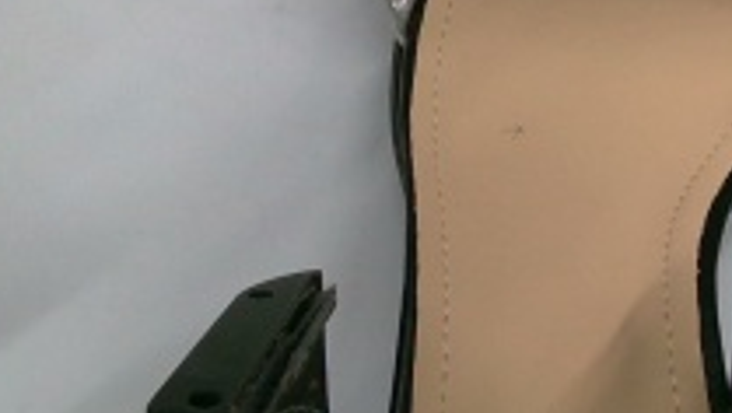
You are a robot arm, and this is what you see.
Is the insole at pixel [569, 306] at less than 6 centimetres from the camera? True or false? False
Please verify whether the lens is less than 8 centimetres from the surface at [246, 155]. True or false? False
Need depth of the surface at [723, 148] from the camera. From where the picture was taken, the surface at [723, 148] is about 12.9 centimetres away.
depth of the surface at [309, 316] Looking through the camera, the surface at [309, 316] is about 9.1 centimetres away.
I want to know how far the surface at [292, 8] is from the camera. The camera is separated from the surface at [292, 8] by 16.9 centimetres.
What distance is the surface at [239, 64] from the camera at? In camera coordinates, the surface at [239, 64] has a depth of 16.6 centimetres.
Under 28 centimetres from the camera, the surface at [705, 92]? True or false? True
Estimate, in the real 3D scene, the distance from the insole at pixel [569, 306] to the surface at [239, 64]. From the insole at pixel [569, 306] to the surface at [239, 64] it is 9.0 centimetres.
